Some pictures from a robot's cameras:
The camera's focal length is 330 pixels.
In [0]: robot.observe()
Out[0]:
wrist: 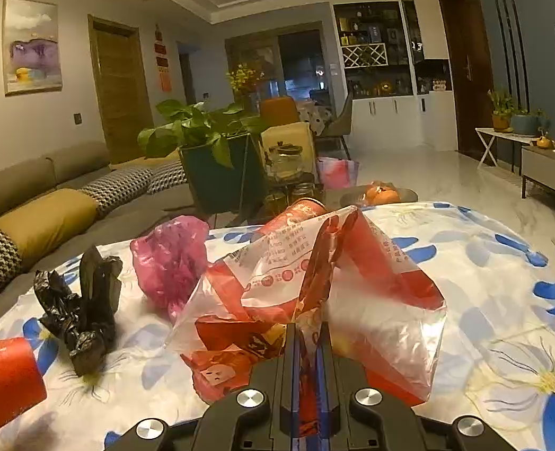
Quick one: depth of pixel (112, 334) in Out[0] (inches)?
About 11.2 inches
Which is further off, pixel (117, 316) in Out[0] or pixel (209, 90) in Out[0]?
Pixel (209, 90) in Out[0]
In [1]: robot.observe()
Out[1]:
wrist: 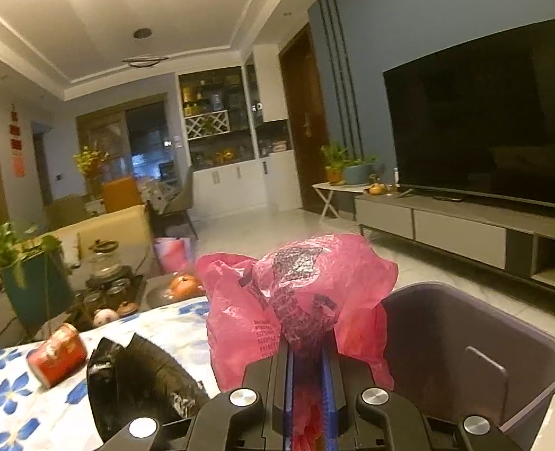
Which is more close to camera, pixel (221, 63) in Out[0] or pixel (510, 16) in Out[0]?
Pixel (510, 16) in Out[0]
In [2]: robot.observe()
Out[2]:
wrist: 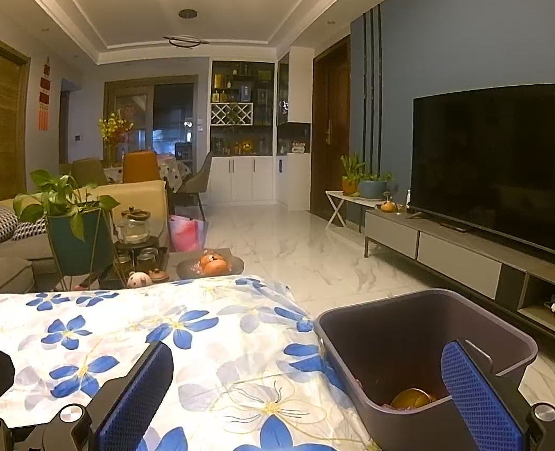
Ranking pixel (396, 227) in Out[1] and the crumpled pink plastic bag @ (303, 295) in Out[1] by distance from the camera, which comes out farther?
Pixel (396, 227) in Out[1]
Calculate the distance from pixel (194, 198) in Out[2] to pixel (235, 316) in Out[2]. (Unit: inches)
About 154.9 inches
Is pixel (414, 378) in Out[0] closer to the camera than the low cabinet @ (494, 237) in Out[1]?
Yes
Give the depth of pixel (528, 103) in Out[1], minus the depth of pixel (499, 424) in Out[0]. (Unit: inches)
37.9 inches
